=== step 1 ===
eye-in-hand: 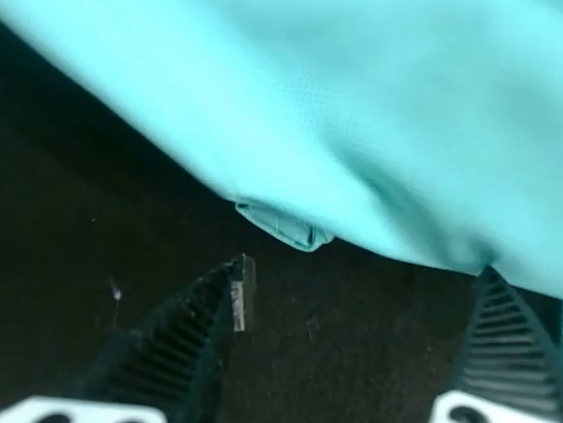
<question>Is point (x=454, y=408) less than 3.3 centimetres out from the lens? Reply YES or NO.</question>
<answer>NO.</answer>
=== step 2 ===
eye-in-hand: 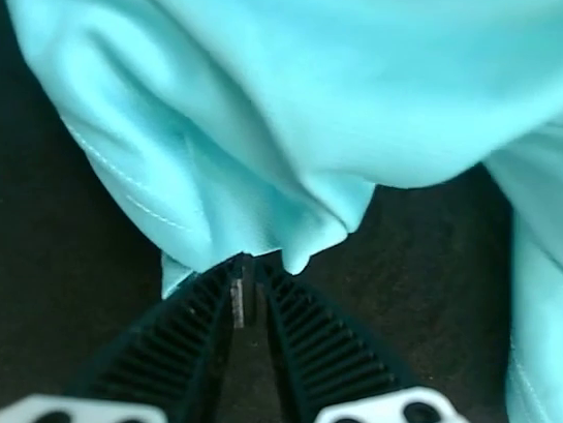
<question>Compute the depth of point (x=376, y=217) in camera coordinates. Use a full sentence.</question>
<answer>In this image, the depth of point (x=376, y=217) is roughly 17.0 centimetres.</answer>
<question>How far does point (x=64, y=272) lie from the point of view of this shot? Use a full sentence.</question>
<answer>Measured from the camera, point (x=64, y=272) is 18.0 centimetres away.</answer>
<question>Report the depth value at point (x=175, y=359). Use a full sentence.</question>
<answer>The estimated depth of point (x=175, y=359) from the camera is 9.4 centimetres.</answer>
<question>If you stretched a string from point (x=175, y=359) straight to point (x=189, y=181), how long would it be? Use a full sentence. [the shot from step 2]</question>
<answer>In the real scene, point (x=175, y=359) and point (x=189, y=181) are separated by 6.1 centimetres, point to point.</answer>
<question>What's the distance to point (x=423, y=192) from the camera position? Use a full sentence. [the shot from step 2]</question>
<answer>Point (x=423, y=192) sits 16.7 centimetres from the camera.</answer>
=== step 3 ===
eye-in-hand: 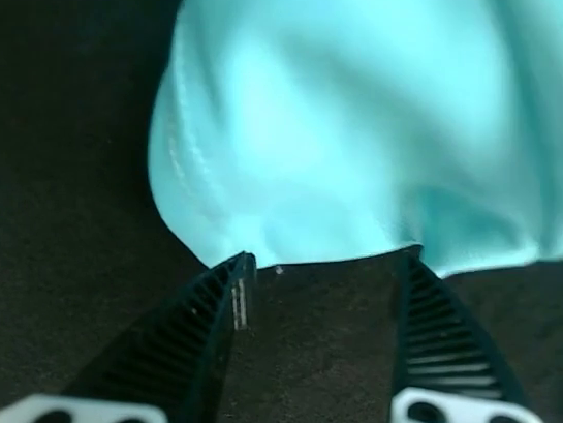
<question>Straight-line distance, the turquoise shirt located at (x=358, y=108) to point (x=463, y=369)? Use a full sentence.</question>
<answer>The estimated distance from point (x=463, y=369) to the turquoise shirt located at (x=358, y=108) is 6.9 centimetres.</answer>
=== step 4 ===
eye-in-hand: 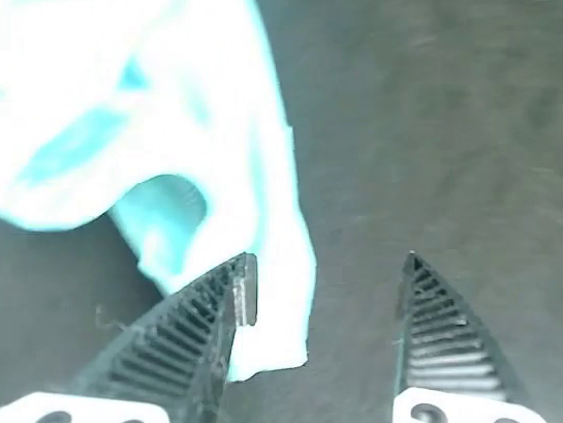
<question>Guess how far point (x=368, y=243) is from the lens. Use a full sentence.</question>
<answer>The distance from the camera to point (x=368, y=243) is 21.5 centimetres.</answer>
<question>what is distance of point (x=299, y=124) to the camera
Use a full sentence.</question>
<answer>Point (x=299, y=124) has a depth from the camera of 19.9 centimetres.</answer>
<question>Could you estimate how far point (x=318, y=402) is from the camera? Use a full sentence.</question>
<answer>In camera coordinates, point (x=318, y=402) has a depth of 24.0 centimetres.</answer>
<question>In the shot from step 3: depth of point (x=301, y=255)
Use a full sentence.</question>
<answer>Seen from the camera, point (x=301, y=255) lies at a depth of 15.1 centimetres.</answer>
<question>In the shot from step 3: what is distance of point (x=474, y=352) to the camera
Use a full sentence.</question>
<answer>The depth of point (x=474, y=352) is 9.3 centimetres.</answer>
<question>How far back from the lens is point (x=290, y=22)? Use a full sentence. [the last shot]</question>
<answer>The camera depth at point (x=290, y=22) is 18.6 centimetres.</answer>
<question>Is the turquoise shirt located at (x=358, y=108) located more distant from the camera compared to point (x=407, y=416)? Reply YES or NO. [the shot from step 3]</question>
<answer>YES.</answer>
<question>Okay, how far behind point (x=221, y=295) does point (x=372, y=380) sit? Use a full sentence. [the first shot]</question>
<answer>The range offset of point (x=372, y=380) beyond point (x=221, y=295) is 6.1 centimetres.</answer>
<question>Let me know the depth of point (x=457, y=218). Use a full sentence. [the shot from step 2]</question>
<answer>From the lens, point (x=457, y=218) is about 17.0 centimetres away.</answer>
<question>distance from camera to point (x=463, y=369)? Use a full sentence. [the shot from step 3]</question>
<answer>Looking through the camera, point (x=463, y=369) is about 8.9 centimetres away.</answer>
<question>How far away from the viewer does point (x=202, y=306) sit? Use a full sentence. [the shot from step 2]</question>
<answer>From the lens, point (x=202, y=306) is about 11.0 centimetres away.</answer>
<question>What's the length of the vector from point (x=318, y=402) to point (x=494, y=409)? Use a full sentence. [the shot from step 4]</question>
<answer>As the crow flies, point (x=318, y=402) to point (x=494, y=409) is 17.4 centimetres.</answer>
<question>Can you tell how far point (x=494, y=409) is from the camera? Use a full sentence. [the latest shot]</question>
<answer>Relative to the camera, point (x=494, y=409) sits at a depth of 7.9 centimetres.</answer>
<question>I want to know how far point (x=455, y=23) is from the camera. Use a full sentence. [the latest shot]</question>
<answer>The camera depth at point (x=455, y=23) is 18.8 centimetres.</answer>
